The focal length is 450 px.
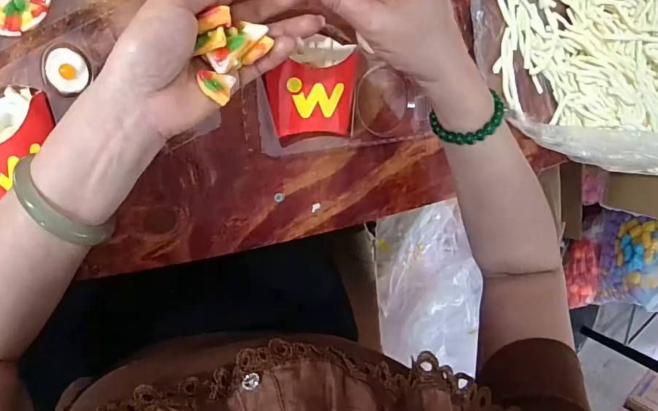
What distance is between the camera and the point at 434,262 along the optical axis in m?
0.789

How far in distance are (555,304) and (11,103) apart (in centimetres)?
44.3

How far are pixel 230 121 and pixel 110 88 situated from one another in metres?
0.134

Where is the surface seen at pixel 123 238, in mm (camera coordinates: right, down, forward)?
(-156, 28, 319)

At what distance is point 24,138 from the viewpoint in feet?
0.799

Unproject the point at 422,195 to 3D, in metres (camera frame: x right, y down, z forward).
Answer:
(0.094, -0.009, 0.444)

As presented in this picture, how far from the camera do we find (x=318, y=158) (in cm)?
38.1

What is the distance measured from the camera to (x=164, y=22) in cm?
20.5

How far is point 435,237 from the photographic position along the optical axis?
2.605 feet

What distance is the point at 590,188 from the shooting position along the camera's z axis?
1.299 metres

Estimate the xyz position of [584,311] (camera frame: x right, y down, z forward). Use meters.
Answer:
(1.279, 0.539, 1.901)

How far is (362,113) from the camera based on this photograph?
0.388m

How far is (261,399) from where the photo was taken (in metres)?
0.226

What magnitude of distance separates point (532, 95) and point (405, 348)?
45.7 centimetres

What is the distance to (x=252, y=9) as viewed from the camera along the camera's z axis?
27.0 cm

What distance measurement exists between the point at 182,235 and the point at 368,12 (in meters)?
0.217
